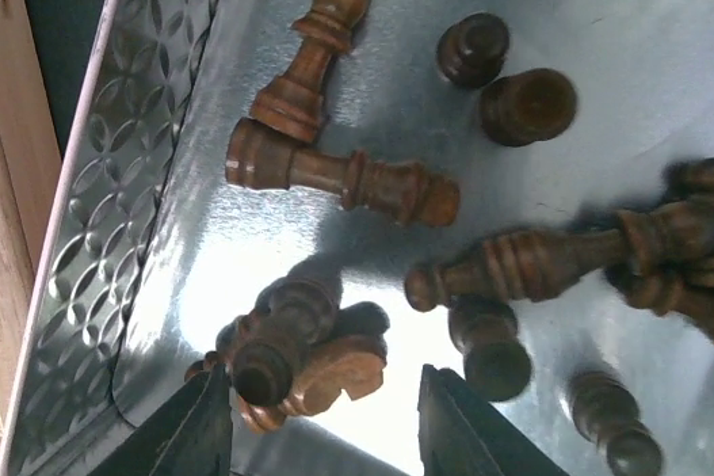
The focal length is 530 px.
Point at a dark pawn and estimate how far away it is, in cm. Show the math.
Position in the image: (472, 48)
Edges: (460, 86), (484, 13)
Span in pixels = sqrt((484 - 460)^2 + (86 - 13)^2) = 77 px
Physical span ≈ 1.8 cm
Distance from the camera = focal length * physical span / span in pixels = 530 * 1.8 / 77 = 12.4 cm
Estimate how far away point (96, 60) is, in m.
0.10
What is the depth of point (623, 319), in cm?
12.8
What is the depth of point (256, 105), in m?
0.12
